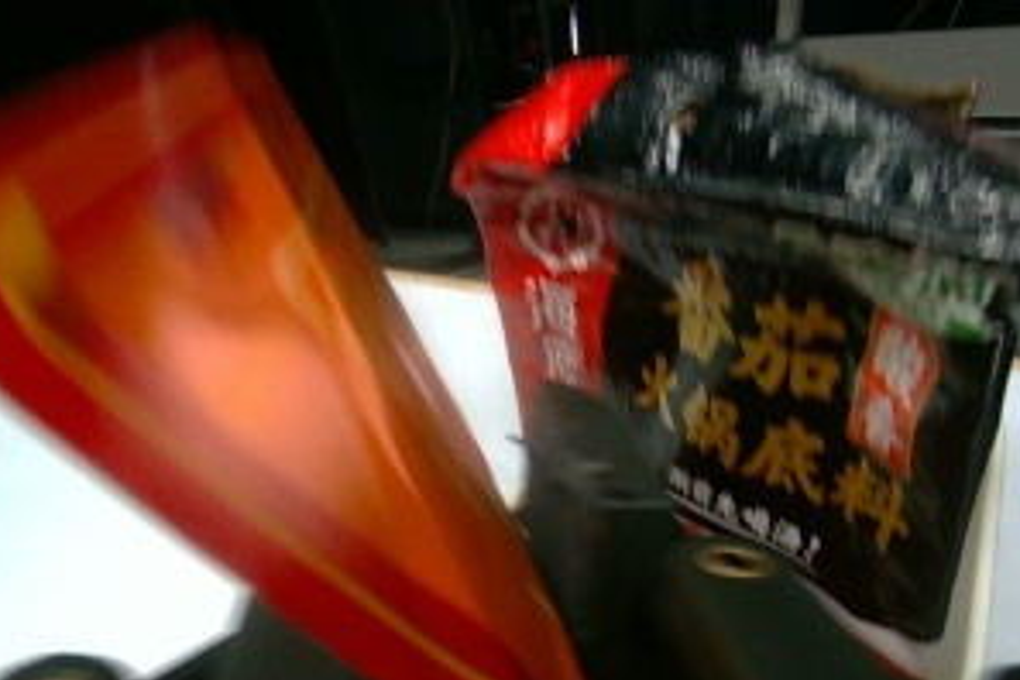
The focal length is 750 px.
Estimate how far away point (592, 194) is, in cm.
18.3
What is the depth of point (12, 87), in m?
1.257
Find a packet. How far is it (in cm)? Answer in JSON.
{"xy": [771, 242], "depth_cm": 14.7}
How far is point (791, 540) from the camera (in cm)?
17.3
